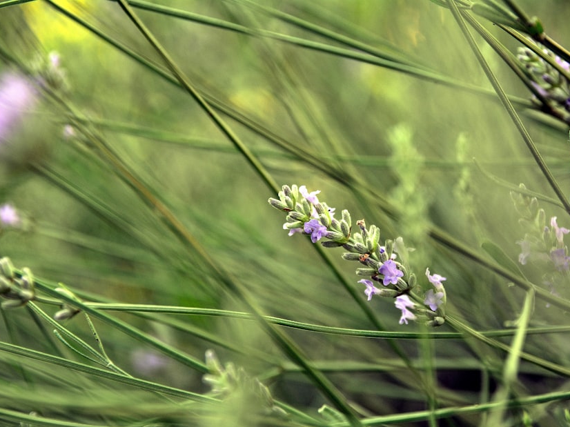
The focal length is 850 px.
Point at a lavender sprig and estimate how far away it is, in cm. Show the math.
Position in the image: (361, 252)
Edges: (280, 192), (443, 314)
Span in the image = √((443 - 280)² + (314 - 192)²) = 204 px
Physical span ≈ 5.3 cm
Distance = focal length × physical span / span in the image = 850 × 5.3 / 204 = 22.1 cm
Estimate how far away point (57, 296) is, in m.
0.236
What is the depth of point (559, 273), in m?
0.247
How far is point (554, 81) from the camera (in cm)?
25.1
